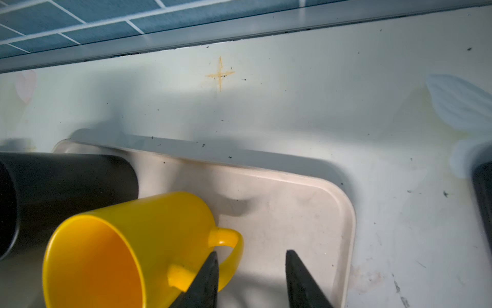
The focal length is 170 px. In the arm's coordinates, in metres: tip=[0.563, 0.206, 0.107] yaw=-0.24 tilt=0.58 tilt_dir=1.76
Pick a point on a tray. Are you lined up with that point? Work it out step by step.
Tray: at (287, 211)
Going straight down, the gripper lands at: (270, 219)
Gap right in the picture ≈ 0.018 m
Gap up in the picture ≈ 0.008 m
Picture right, in the arm's axes = (cos(yaw), sin(yaw)) = (cos(-0.24), sin(-0.24)) = (0.971, -0.238)
Picture up, in the arm's axes = (-sin(yaw), cos(yaw)) = (0.238, 0.971)
Move = gap right × picture right + gap up × picture up = 0.018 × (0.971, -0.238) + 0.008 × (0.238, 0.971) = (0.019, 0.003) m
New position = tip + move = (0.563, 0.206) + (0.019, 0.003) = (0.582, 0.209) m
Distance to move = √(0.019² + 0.003²) = 0.019 m
Lined up (within 0.02 m)? 0.019 < 0.02, so yes
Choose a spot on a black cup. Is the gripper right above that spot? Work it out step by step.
Black cup: at (52, 186)
Going straight down, the gripper lands at: (270, 219)
Gap right in the picture ≈ -0.162 m
Gap up in the picture ≈ 0.035 m
Picture right, in the arm's axes = (cos(yaw), sin(yaw)) = (cos(-0.24), sin(-0.24)) = (0.971, -0.238)
Picture up, in the arm's axes = (-sin(yaw), cos(yaw)) = (0.238, 0.971)
Move = gap right × picture right + gap up × picture up = -0.162 × (0.971, -0.238) + 0.035 × (0.238, 0.971) = (-0.149, 0.073) m
New position = tip + move = (0.563, 0.206) + (-0.149, 0.073) = (0.414, 0.279) m
Distance to move = √((-0.149)² + 0.073²) = 0.166 m
Lined up (within 0.02 m)? 0.166 ≥ 0.02, so no
